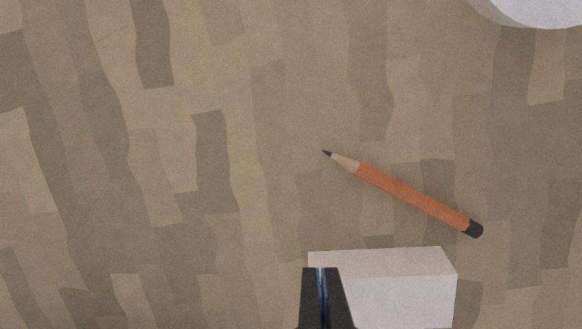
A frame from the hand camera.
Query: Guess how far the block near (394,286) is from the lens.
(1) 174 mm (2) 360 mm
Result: (1) 174 mm
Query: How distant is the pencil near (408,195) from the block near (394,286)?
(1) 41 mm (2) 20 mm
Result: (1) 41 mm
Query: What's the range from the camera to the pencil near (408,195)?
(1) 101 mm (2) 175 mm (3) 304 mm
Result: (2) 175 mm
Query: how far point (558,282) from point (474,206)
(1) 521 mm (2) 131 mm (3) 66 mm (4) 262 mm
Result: (3) 66 mm
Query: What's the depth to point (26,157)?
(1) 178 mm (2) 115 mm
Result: (1) 178 mm
